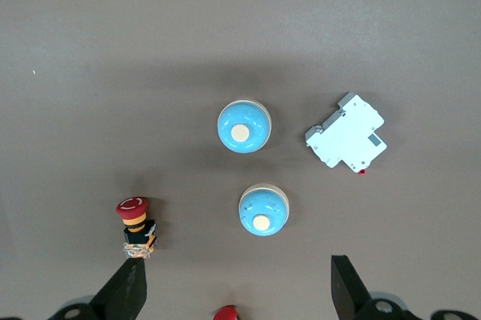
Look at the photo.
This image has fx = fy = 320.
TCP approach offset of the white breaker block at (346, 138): 7.2 inches
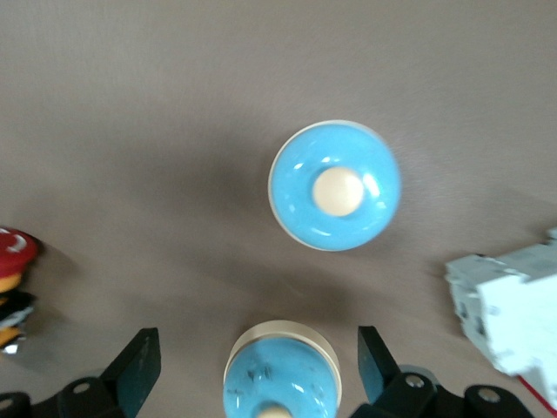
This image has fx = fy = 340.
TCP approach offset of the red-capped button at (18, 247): 0.9 inches
